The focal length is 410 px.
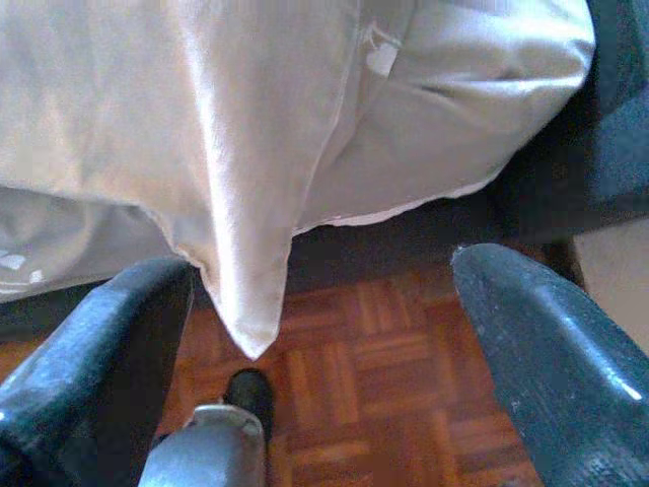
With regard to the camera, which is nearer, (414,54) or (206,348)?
(414,54)

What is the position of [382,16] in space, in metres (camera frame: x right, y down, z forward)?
(0.028, -0.103, 0.187)

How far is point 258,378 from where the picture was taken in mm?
666

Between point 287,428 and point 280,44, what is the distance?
676 millimetres

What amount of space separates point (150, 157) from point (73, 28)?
0.158 feet

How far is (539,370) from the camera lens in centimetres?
6.7

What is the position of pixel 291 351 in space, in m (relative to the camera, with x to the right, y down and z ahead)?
(-0.054, 0.194, 0.696)

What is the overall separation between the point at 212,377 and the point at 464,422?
434mm

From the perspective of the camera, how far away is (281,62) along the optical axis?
0.14 metres

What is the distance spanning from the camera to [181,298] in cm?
9.1

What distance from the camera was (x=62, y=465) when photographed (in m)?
0.05

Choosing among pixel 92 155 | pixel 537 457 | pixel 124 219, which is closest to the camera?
pixel 537 457

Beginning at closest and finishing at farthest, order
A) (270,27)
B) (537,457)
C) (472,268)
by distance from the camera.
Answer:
(537,457) < (472,268) < (270,27)

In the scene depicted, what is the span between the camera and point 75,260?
0.29 m

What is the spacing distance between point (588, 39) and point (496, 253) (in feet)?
0.79

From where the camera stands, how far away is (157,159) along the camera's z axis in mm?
160

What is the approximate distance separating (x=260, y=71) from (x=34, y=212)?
0.675 feet

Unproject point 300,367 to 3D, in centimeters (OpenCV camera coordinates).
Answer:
(-3.8, 22.1, 69.1)

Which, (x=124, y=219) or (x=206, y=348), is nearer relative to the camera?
(x=124, y=219)

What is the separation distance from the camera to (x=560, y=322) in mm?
63

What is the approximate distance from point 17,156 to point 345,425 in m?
0.65

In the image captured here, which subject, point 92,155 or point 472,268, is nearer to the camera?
point 472,268

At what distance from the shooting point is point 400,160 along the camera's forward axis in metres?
0.25
